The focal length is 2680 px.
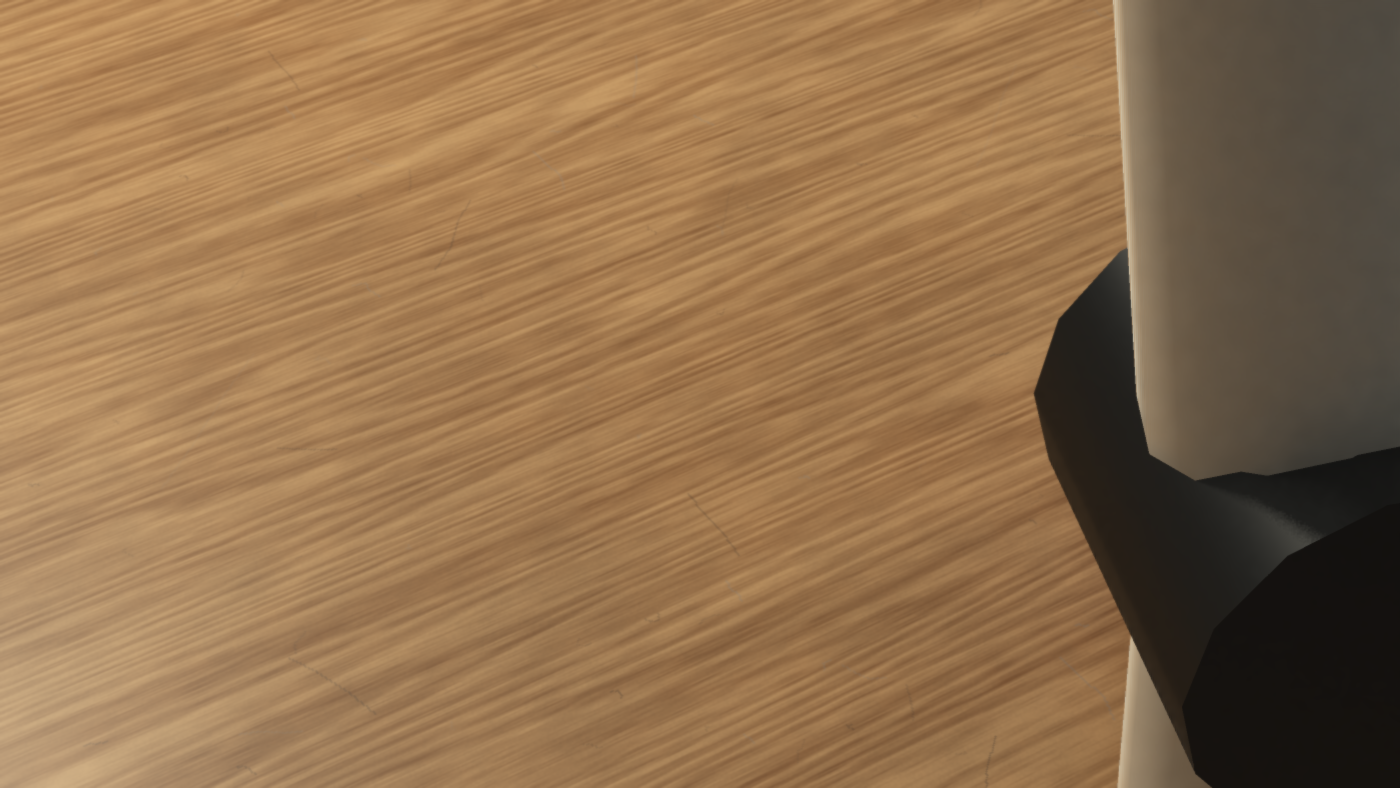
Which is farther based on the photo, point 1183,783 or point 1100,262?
point 1100,262

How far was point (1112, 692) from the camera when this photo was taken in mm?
653

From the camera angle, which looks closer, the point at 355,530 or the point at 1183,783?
the point at 1183,783

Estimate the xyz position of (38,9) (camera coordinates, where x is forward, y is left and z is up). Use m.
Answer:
(0.927, 0.229, 0.133)

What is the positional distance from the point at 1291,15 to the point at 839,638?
346 mm

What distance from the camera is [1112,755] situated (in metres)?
0.636

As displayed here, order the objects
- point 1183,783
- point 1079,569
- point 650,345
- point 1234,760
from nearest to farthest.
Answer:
point 1234,760 → point 1183,783 → point 1079,569 → point 650,345

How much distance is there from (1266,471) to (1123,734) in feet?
0.308

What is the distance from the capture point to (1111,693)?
65.2 centimetres

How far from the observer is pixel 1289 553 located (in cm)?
38.6

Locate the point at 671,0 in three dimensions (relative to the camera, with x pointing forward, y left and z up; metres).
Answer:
(0.915, 0.010, 0.135)

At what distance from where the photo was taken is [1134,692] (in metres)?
0.460

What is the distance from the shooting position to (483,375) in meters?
0.759

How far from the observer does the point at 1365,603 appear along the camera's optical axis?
0.396m

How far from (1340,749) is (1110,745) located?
0.226 metres

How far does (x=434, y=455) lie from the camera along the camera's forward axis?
0.732 m

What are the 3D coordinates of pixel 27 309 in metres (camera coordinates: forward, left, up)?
(0.792, 0.199, 0.025)

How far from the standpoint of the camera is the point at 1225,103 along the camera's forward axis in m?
0.359

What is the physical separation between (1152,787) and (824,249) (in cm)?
35.9

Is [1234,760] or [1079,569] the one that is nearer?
[1234,760]

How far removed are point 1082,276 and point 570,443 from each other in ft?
0.535

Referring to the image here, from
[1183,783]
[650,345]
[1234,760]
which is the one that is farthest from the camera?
[650,345]

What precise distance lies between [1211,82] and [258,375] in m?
0.451
